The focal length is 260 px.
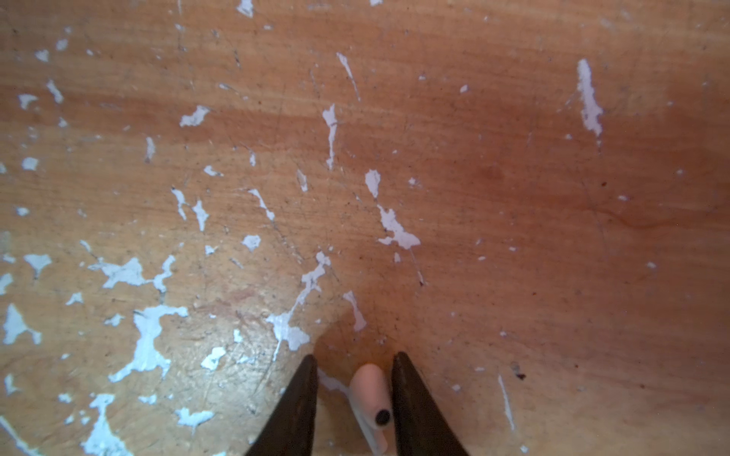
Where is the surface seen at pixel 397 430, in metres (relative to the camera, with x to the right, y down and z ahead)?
(0.014, 0.068, 0.089)

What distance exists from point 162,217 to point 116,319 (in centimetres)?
4.1

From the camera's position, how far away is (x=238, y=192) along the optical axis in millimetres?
99

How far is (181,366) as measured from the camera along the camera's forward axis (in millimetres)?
98

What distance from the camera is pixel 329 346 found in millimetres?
99

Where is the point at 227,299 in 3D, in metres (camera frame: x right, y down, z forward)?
(-0.050, 0.028, 0.098)

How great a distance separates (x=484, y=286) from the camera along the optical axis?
10.0 centimetres

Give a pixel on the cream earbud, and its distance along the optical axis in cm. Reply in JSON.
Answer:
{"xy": [369, 389], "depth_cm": 9.3}

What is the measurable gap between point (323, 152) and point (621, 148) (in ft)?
0.387

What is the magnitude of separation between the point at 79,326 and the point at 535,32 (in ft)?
0.680

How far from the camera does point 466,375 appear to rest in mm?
99

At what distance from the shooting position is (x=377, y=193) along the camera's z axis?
0.327 feet

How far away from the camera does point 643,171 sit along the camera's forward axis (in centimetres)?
10.1

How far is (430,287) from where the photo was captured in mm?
100

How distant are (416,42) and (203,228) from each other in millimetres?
107
